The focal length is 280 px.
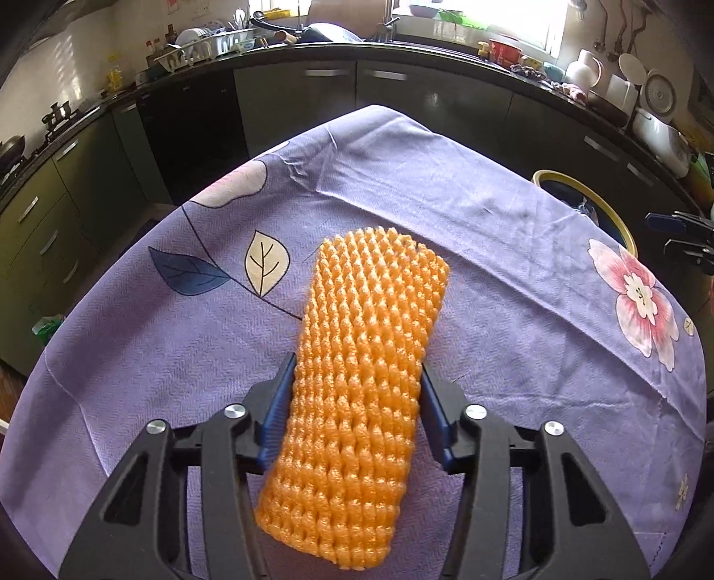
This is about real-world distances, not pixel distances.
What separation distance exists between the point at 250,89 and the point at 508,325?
0.944 m

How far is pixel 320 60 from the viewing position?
0.549 metres

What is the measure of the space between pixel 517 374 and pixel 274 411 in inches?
4.91

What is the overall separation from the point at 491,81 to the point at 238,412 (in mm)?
783

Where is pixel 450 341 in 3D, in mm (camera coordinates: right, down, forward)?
(51, 26, 139)

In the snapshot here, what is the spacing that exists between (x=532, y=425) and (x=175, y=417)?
186 mm

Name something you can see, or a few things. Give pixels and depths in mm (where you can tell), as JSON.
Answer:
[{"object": "purple tablecloth", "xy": [446, 214], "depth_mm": 199}, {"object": "orange foam net sleeve", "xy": [362, 370]}]

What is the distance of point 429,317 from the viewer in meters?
0.114

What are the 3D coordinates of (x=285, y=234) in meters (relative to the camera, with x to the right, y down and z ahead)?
(-0.047, -0.040, 0.181)

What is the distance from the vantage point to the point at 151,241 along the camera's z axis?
142 millimetres

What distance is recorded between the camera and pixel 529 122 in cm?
51.3

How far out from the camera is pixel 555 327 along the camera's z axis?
0.471 ft

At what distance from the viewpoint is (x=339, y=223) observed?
18.7cm

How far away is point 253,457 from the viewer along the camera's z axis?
0.061 m

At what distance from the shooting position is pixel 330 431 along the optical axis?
0.078m

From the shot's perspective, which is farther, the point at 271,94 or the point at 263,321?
the point at 271,94

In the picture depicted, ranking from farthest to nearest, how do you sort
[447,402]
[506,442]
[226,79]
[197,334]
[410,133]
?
[226,79]
[410,133]
[197,334]
[447,402]
[506,442]

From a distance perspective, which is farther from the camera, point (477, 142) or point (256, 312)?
point (477, 142)
